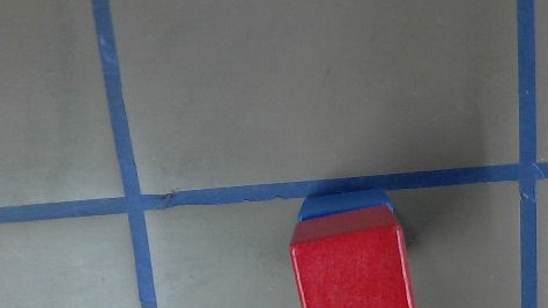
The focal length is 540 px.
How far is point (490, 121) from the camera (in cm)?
31.3
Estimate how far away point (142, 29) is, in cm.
30.4
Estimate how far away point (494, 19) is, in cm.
30.1
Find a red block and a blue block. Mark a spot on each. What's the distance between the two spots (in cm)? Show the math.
Red block: at (349, 256), depth: about 23.2 cm
Blue block: at (318, 206), depth: about 28.9 cm
Difference across the image: about 2.7 cm
Depth difference = 28.9 - 23.2 = 5.7 cm
Straight-line distance = sqrt(difference across the image^2 + depth difference^2) = sqrt(2.7^2 + 5.7^2) = 6.3 cm
